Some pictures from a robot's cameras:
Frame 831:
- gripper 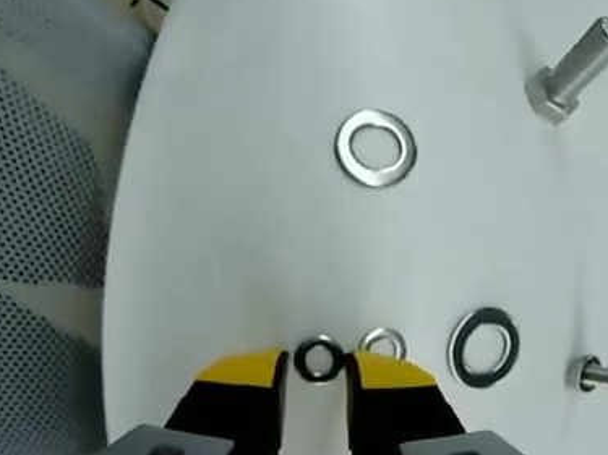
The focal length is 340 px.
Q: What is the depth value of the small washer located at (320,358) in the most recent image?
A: About 12.7 centimeters
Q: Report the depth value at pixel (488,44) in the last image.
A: About 16.0 centimeters
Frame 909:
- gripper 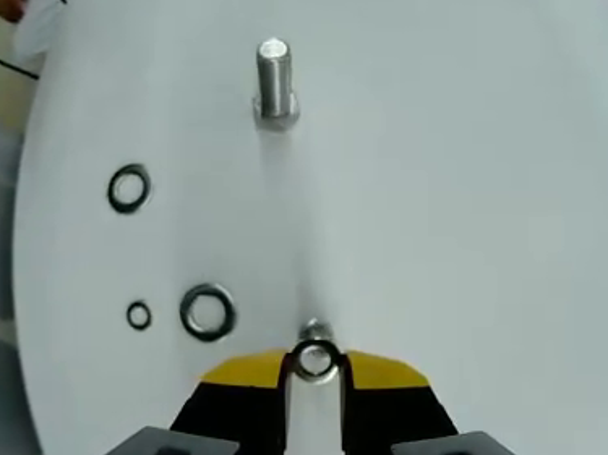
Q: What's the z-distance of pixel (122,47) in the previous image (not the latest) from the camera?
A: About 15.0 centimeters
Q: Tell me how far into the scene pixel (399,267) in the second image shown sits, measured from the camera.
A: About 21.0 centimeters
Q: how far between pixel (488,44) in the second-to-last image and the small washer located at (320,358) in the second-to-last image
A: About 19.1 centimeters
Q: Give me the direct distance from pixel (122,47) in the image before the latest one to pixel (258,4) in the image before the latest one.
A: About 8.1 centimeters
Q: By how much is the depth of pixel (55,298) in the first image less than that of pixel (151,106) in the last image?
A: 10.2 centimeters
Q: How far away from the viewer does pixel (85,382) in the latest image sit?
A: About 18.3 centimeters
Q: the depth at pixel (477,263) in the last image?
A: About 21.2 centimeters
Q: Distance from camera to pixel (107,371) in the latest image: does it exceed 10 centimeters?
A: Yes
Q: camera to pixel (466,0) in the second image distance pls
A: About 27.6 centimeters
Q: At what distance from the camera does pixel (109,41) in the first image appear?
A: About 14.1 centimeters
